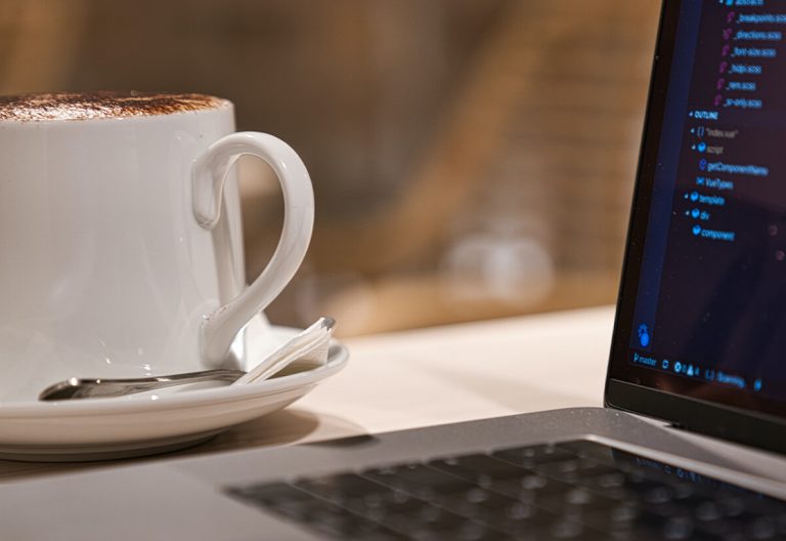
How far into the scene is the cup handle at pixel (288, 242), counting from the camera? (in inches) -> That's 22.6 inches.
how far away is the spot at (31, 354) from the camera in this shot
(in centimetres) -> That's 55.8 centimetres.
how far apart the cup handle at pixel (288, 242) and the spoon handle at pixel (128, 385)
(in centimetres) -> That's roughly 6.6 centimetres.
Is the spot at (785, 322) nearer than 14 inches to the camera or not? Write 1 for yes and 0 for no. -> 0
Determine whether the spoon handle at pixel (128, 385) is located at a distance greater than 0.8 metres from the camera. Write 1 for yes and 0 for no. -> 0
